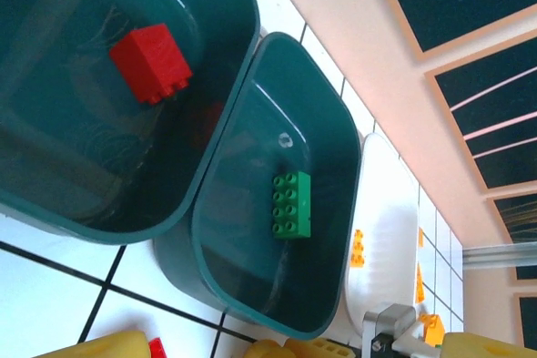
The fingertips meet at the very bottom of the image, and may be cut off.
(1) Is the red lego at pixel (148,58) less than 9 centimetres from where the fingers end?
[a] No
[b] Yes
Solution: [a]
